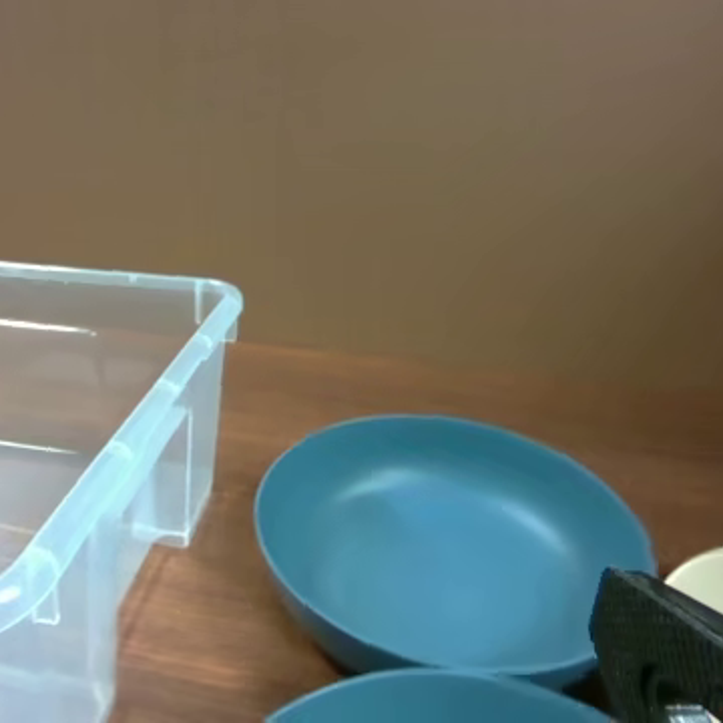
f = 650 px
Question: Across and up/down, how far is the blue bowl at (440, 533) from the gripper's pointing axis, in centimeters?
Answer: Right 8.5 cm; down 19.2 cm

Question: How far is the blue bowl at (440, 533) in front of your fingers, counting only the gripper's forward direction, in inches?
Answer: Around 9.8 in

